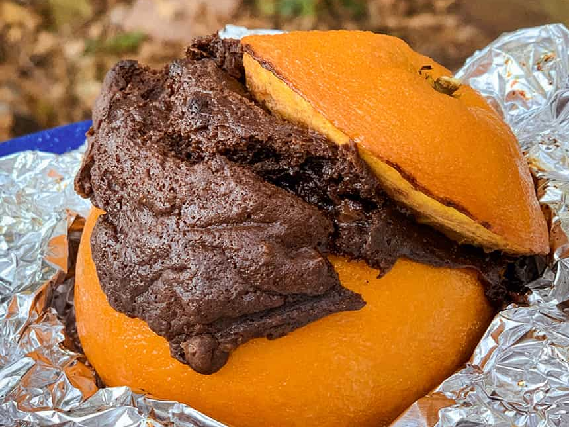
Tip to tip, the chocolate cake crumb measures about 3.3 inches.
